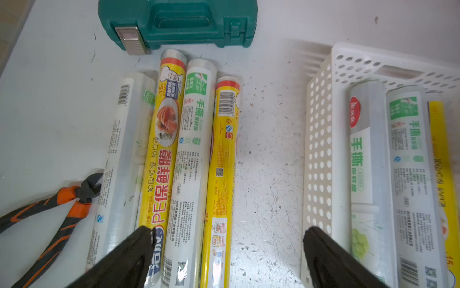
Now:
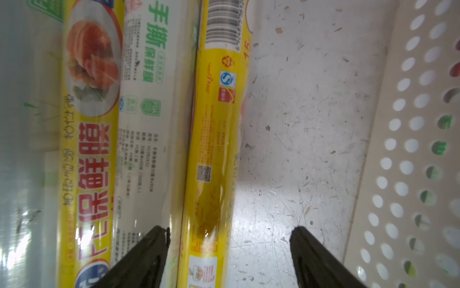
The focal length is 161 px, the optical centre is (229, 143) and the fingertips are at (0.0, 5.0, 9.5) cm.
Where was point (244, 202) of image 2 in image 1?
[239, 195]
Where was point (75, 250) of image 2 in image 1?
[150, 217]
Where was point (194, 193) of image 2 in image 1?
[214, 182]
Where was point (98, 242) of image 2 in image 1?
[161, 214]
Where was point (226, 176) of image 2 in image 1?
[230, 174]
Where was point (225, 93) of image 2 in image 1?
[228, 134]
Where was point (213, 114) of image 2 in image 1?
[223, 143]
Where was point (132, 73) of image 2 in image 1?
[188, 127]
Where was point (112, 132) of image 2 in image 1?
[173, 154]
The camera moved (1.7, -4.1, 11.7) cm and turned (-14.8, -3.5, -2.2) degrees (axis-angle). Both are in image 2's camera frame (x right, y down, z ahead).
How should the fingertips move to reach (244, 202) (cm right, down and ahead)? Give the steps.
Match in image 1: (239, 195)
Lens distortion: small
Without the rotation = (239, 195) rotated by (14.8, 3.5, 2.2) degrees = (247, 152)
Parallax in y = 152 − 202 = -50 px
Pixels from centre = 152 − 143 = 9 px
Depth = (focal length × move down − pixels from centre × move ahead) ÷ parallax = (161 × (-4.1) − 9 × 11.7) ÷ (-50) = (-660.1 − 105.3) ÷ (-50) = -765.4 ÷ (-50) = 15.3 cm
Right of the camera ≈ 1.4 cm
Down from the camera ≈ 5.2 cm
From the fingertips = (right, down, depth) − fingertips = (1.4, 5.2, 15.3) − (0.0, 5.0, 9.5) = (1.4, 0.2, 5.8) cm
Between the fingers? no
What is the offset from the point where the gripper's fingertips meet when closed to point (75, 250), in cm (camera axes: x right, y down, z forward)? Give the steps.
Match in image 1: (150, 217)
Lens distortion: small
Without the rotation = (150, 217) rotated by (14.8, 3.5, 2.2) degrees = (165, 167)
Parallax in x = 165 − 75 = 90 px
Pixels from centre = 165 − 229 = -64 px
Depth = (focal length × move right − pixels from centre × move ahead) ÷ parallax = (161 × 1.7 − (-64) × 11.7) ÷ 90 = (273.7 − (-748.8)) ÷ 90 = 1022.5 ÷ 90 = 11.4 cm
Right of the camera ≈ -11.0 cm
Down from the camera ≈ 7.2 cm
From the fingertips = (right, down, depth) − fingertips = (-11.0, 7.2, 11.4) − (0.0, 5.0, 9.5) = (-11.0, 2.2, 1.9) cm
Between the fingers? no
